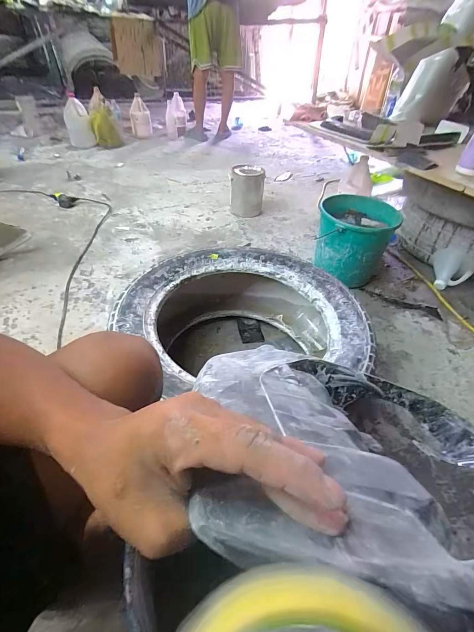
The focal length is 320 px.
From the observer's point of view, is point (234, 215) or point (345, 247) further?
point (234, 215)

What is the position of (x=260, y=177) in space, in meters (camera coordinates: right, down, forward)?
(0.110, -0.661, 1.533)

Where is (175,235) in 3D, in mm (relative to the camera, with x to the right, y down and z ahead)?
(-278, -362, 1449)

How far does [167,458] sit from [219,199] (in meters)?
1.735

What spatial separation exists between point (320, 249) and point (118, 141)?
6.585 ft

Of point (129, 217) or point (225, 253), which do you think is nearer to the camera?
point (225, 253)

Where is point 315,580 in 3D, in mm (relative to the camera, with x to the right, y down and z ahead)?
(32, 109, 133)

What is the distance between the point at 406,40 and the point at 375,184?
975 mm

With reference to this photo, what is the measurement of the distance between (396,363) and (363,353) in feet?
1.196

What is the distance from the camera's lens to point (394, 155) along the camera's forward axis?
1.106 metres

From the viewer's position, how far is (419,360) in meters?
0.972

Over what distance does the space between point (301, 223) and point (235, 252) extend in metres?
0.805

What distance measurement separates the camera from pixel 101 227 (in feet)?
4.843

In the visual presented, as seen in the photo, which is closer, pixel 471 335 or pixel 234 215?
pixel 471 335

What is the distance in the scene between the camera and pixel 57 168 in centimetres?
203.4

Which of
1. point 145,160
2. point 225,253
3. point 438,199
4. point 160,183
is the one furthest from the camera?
point 145,160

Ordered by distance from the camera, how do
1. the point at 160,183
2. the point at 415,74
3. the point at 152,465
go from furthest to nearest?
1. the point at 160,183
2. the point at 415,74
3. the point at 152,465

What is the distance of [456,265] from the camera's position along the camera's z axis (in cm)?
128.0

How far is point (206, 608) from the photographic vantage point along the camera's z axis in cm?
13.5

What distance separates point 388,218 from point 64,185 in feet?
5.617

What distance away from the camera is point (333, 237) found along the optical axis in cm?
110.4

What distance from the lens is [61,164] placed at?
2069mm

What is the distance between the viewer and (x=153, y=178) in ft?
6.456
